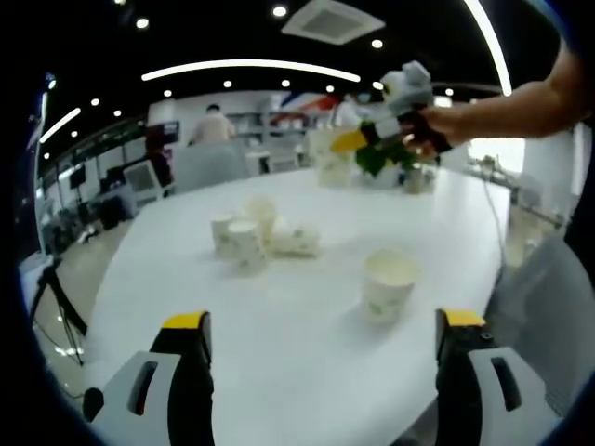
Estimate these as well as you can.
1. What's the depth to the surface at (210, 284)? Use a full sentence.
The picture puts the surface at (210, 284) at a depth of 11.8 inches.
2. The surface at (472, 317) is how far from the camera? Use a full sentence.
The depth of the surface at (472, 317) is 2.9 inches.
3. Give an estimate of the distance between the surface at (210, 284) and the surface at (171, 216). Use a full sentence.
The Euclidean distance from the surface at (210, 284) to the surface at (171, 216) measures 20.1 inches.
4. Please report the distance between the lens and the surface at (417, 73). Use a full sentence.
The distance from the camera to the surface at (417, 73) is 7.6 inches.
5. Measure the straight-line distance from the surface at (385, 88) to the surface at (272, 158). Use a full sentence.
Between the surface at (385, 88) and the surface at (272, 158), the distance is 111.8 inches.
6. From the camera, how far is the surface at (171, 216)? Use a full sentence.
The estimated depth of the surface at (171, 216) from the camera is 24.1 inches.
